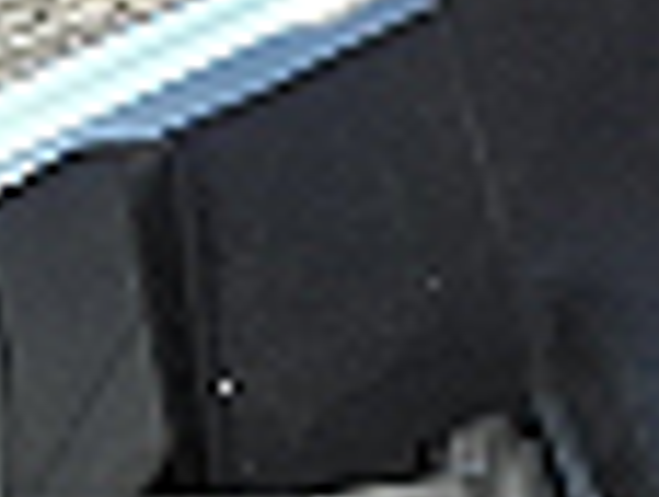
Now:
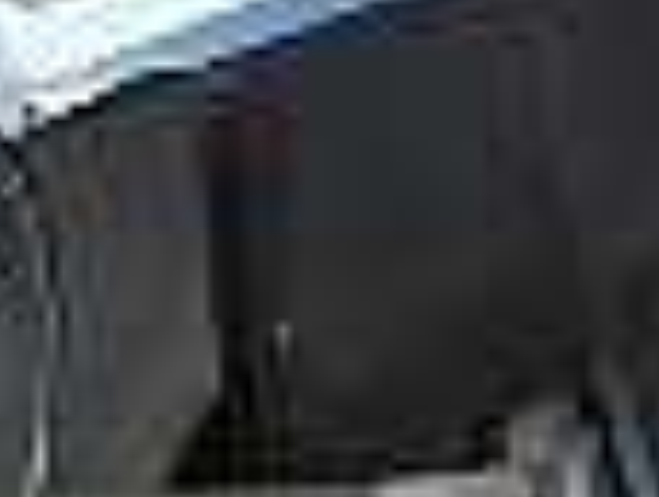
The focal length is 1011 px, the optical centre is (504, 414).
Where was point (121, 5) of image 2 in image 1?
[53, 94]
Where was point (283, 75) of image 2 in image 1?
[211, 140]
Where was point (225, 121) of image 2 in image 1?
[157, 190]
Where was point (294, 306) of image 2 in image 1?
[237, 362]
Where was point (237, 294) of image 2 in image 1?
[179, 356]
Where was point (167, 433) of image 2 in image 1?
[118, 496]
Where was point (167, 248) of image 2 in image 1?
[107, 315]
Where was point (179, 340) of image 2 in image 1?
[124, 404]
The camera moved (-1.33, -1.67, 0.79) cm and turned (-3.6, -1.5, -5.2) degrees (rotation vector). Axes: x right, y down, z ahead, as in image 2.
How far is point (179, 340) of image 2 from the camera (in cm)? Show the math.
In image 1: (124, 404)
Lens distortion: small
Without the rotation = (124, 404) rotated by (3.6, 1.5, 5.2) degrees = (158, 308)
Disparity in y = 308 - 340 = -32 px
Pixels from centre = 308 - 414 = -106 px
Depth = (focal length × move down - pixels from centre × move ahead) / disparity = (1011 × (-1.67) - (-106) × 0.79) / (-32) = (-1688.37 - (-83.74)) / (-32) = -1604.63 / (-32) = 50.1 cm
